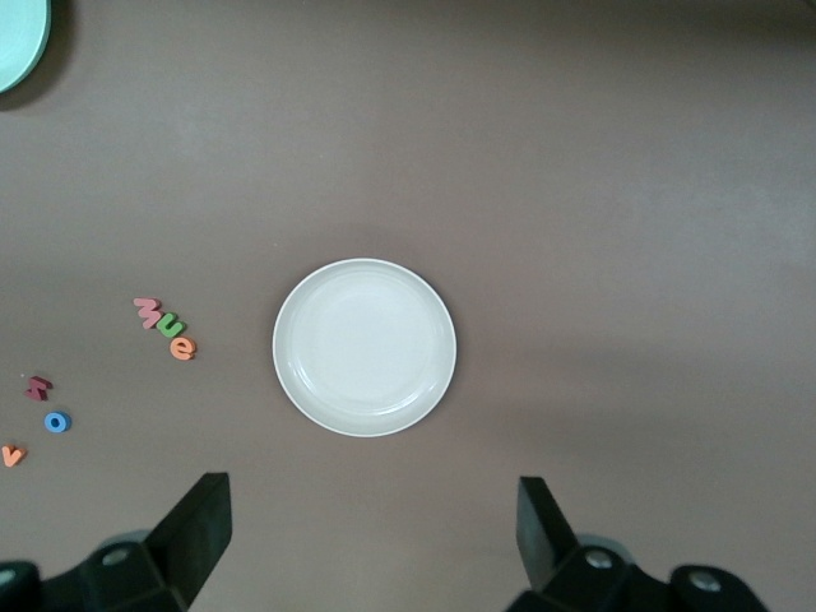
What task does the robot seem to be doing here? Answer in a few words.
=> Tabletop handling of a plate or letters
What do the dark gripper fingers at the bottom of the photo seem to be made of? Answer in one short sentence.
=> They seem to be made of black plastic with metal screws.
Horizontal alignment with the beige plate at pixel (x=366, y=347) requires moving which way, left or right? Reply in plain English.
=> Left, I think.
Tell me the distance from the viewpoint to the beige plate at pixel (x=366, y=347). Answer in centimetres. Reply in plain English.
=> Depth: 55.3cm.
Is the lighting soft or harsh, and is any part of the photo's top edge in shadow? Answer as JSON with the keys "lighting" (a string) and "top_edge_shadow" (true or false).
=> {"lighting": "soft", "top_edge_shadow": true}
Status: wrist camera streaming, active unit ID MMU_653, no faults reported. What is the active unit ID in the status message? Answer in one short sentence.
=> The active unit ID is MMU_653.
